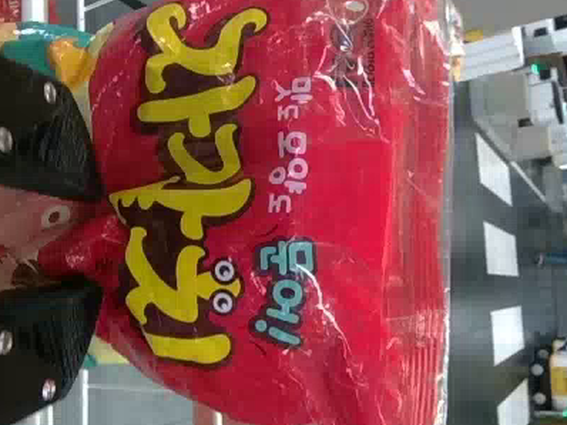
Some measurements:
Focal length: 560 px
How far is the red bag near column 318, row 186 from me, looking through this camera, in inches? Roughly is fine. 5 in
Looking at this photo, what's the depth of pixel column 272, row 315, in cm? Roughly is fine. 14 cm
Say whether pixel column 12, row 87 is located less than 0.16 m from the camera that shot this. yep
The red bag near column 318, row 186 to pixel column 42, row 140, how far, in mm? 69 mm
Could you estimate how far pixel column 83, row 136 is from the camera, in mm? 153 mm
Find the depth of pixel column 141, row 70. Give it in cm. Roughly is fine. 16 cm
